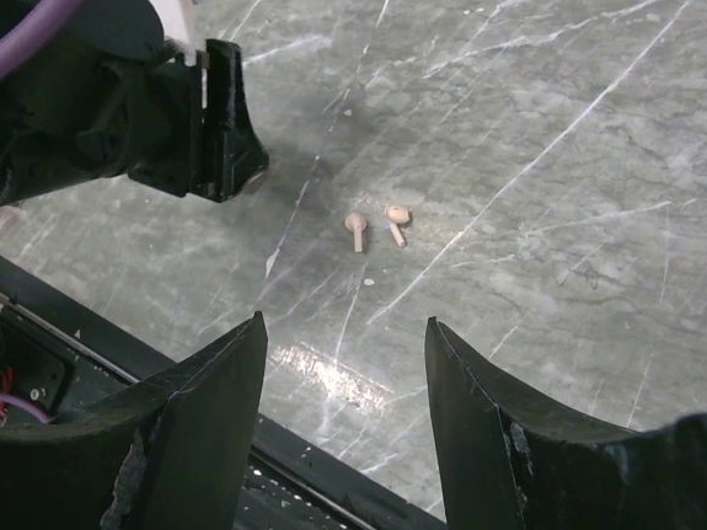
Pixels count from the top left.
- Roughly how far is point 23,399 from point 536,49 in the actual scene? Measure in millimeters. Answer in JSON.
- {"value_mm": 543}
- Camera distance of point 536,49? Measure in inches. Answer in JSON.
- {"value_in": 14.2}
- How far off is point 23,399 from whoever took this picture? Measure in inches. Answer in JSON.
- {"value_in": 18.0}
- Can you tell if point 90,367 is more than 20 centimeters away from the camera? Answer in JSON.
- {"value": true}
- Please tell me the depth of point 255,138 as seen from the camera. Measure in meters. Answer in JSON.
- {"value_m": 0.363}
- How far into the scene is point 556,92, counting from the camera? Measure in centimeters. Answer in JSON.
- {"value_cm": 35.1}
